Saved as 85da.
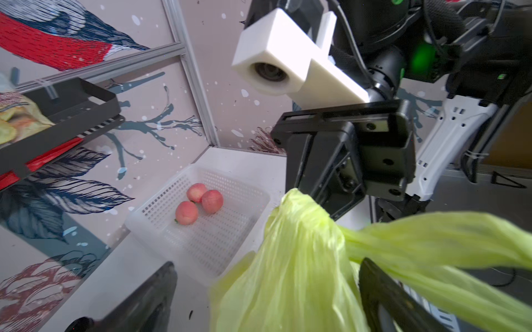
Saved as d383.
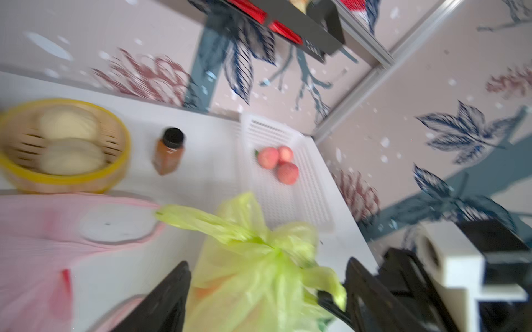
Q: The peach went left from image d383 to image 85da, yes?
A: Yes
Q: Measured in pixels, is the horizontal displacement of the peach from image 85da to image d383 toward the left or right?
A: Right
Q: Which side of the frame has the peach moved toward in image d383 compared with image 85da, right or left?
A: Right
